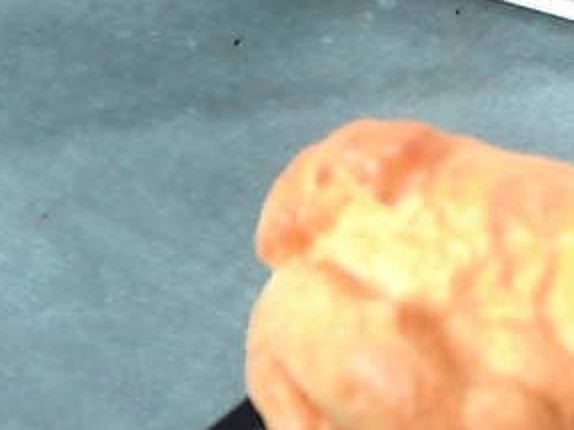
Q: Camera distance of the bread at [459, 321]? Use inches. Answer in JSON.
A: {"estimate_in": 3.8}
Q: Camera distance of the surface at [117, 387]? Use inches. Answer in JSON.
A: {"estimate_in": 13.7}
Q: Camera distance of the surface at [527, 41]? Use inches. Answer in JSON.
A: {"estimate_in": 14.0}
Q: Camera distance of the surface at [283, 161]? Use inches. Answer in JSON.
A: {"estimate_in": 14.5}
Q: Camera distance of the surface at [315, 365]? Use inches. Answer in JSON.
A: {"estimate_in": 3.8}
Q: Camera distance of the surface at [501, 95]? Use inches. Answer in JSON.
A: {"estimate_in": 13.7}
